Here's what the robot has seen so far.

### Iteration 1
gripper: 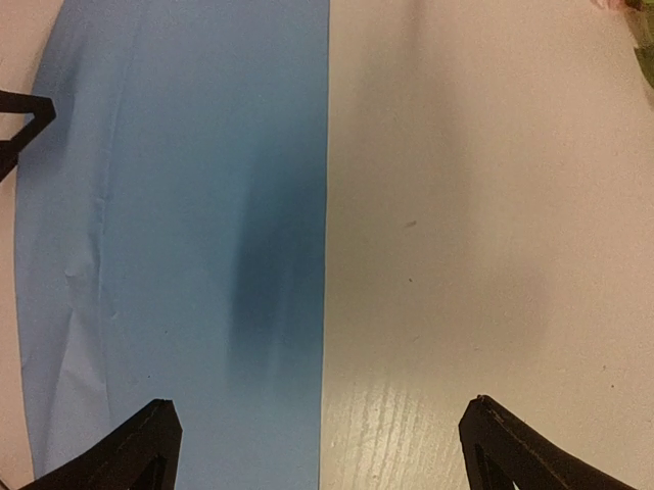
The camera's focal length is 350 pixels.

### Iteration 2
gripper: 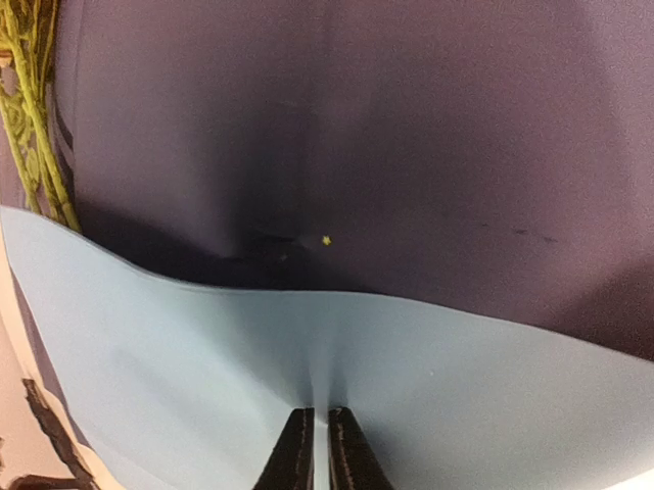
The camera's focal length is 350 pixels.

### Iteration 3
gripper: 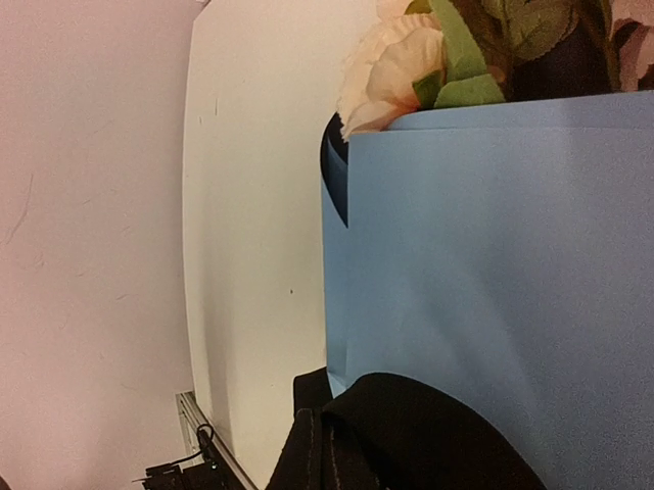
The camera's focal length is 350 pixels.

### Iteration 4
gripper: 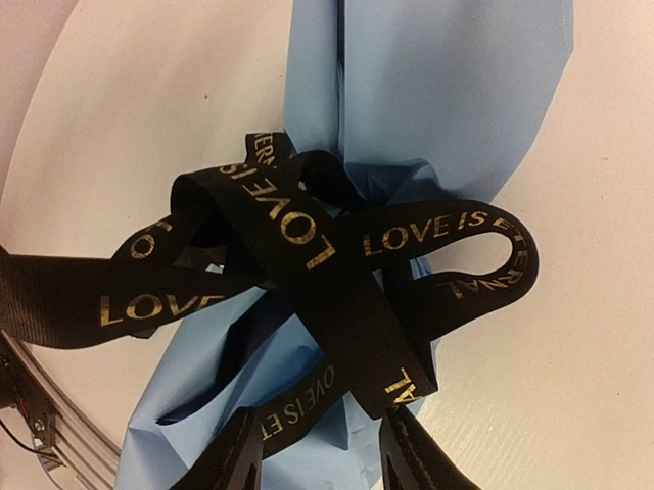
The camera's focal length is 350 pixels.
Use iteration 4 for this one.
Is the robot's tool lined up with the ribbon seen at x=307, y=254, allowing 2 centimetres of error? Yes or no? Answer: No
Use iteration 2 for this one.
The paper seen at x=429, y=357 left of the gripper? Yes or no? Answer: No
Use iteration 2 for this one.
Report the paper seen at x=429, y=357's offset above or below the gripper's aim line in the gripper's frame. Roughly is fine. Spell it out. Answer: Three centimetres up
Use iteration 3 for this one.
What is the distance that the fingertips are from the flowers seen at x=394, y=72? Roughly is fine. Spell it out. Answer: Eleven centimetres
